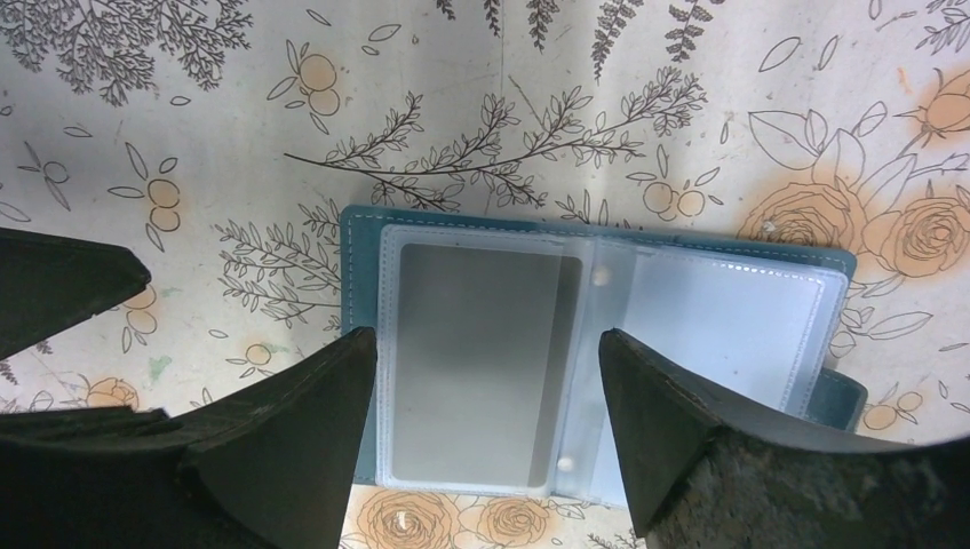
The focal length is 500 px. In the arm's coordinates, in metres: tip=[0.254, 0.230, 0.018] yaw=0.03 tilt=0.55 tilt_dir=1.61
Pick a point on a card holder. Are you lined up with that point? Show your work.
Card holder: at (500, 302)
Going straight down, the gripper lands at: (487, 329)
Offset right in the picture ≈ 0.004 m
Offset up in the picture ≈ 0.009 m
Picture right, in the arm's axes = (cos(yaw), sin(yaw)) = (cos(0.03), sin(0.03)) = (1.000, 0.030)
Picture up, in the arm's axes = (-sin(yaw), cos(yaw)) = (-0.030, 1.000)
Move = offset right × picture right + offset up × picture up = 0.004 × (1.000, 0.030) + 0.009 × (-0.030, 1.000) = (0.004, 0.009) m
Goal = tip + move = (0.254, 0.230) + (0.004, 0.009) = (0.258, 0.239) m
Length of the move = √(0.004² + 0.009²) = 0.010 m
Lined up (within 0.02 m)? 0.010 < 0.02, so yes
